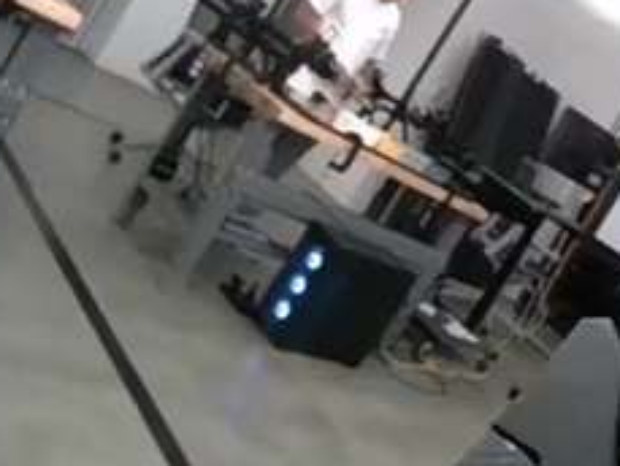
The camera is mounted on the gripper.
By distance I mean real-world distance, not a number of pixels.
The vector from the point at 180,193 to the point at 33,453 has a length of 170.5 cm.
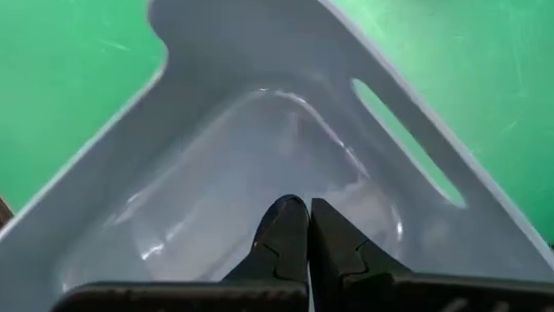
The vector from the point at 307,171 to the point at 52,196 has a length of 15.6 cm.
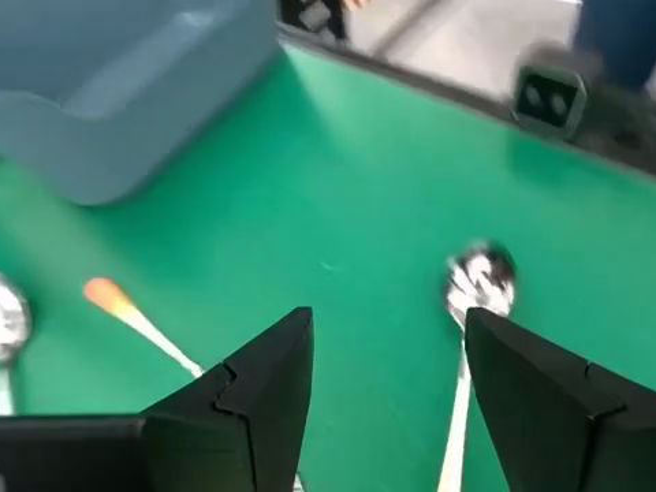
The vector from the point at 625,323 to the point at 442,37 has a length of 164.8 cm.
